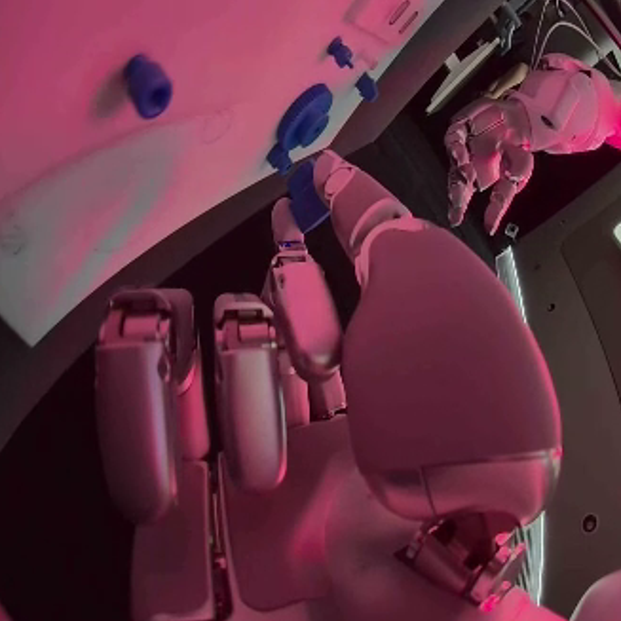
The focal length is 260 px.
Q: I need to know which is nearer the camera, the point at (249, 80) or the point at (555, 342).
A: point at (249, 80)
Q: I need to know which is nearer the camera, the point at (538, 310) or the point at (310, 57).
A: point at (310, 57)
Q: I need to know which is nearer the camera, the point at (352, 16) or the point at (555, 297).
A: point at (352, 16)
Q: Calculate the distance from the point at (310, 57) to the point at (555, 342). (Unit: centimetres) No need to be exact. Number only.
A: 195
